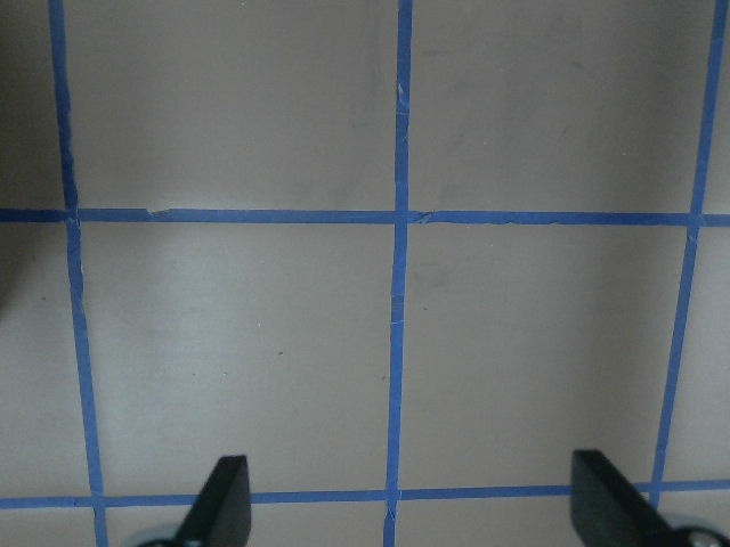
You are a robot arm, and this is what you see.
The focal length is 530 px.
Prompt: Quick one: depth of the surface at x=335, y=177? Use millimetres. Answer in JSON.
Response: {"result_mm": 403}

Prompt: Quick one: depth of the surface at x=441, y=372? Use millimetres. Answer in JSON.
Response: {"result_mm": 440}

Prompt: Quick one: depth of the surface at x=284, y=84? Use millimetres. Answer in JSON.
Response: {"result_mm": 388}

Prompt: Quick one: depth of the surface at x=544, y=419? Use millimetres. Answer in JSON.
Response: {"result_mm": 455}

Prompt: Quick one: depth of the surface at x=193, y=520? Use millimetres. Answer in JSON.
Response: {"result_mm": 113}

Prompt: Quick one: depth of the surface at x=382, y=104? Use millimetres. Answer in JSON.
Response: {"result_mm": 395}

